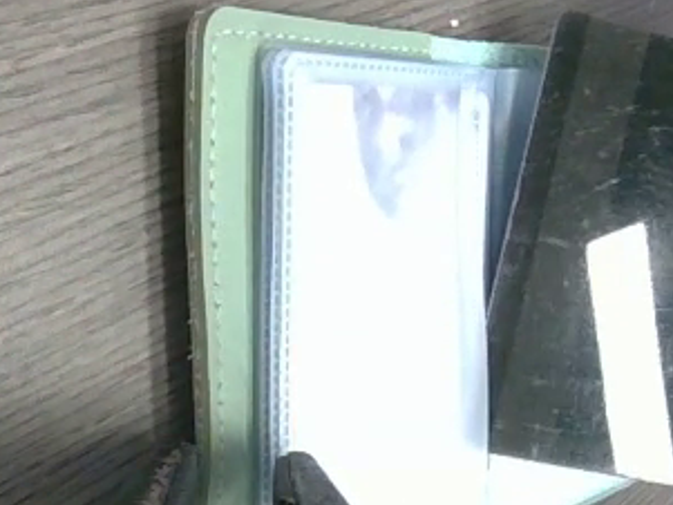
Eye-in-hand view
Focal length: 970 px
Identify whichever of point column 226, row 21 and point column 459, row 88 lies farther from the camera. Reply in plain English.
I'd go with point column 459, row 88.
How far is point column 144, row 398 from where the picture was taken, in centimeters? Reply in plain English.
That's 14.2 centimetres.
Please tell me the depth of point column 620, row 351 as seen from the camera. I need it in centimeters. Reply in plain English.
Approximately 19.4 centimetres.
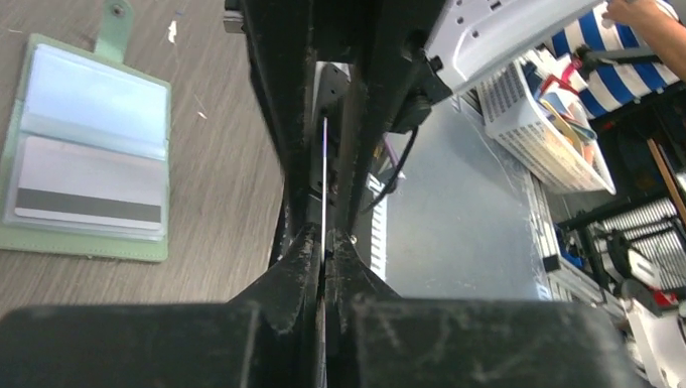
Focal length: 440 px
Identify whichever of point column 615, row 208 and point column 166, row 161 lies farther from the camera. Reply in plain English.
I'd go with point column 615, row 208.
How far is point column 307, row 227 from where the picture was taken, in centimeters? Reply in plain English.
That's 13.6 centimetres.
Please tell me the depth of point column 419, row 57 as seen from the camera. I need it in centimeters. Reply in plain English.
Approximately 13.0 centimetres.
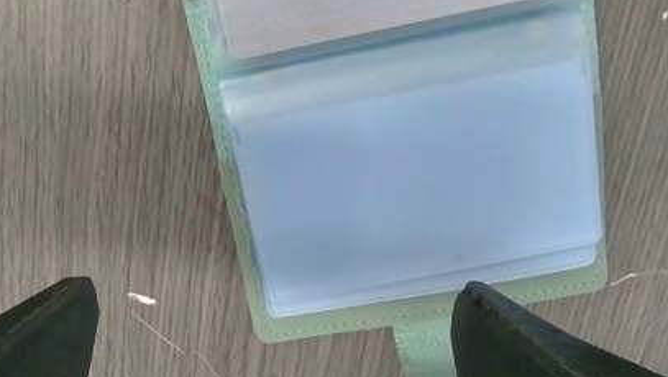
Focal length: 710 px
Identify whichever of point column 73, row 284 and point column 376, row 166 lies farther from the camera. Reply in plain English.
I'd go with point column 376, row 166.
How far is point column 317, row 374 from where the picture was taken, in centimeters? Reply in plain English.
That's 21.9 centimetres.
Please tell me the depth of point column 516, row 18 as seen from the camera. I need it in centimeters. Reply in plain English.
Approximately 18.1 centimetres.
